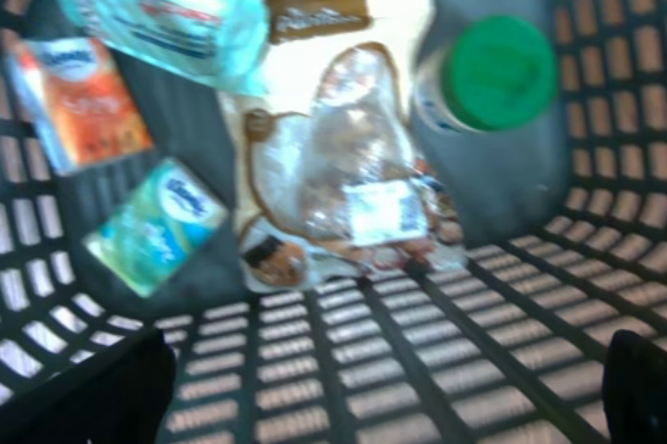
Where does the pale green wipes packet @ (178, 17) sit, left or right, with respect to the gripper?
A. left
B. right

A.

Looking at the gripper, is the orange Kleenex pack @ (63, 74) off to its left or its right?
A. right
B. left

B.

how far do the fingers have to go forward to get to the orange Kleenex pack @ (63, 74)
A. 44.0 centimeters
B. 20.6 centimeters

B.

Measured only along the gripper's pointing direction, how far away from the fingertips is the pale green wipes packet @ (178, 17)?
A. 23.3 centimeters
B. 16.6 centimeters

A.

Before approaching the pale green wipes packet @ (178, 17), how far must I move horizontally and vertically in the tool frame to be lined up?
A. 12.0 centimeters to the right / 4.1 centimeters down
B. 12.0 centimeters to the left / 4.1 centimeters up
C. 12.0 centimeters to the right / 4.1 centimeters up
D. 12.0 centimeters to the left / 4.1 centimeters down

B.

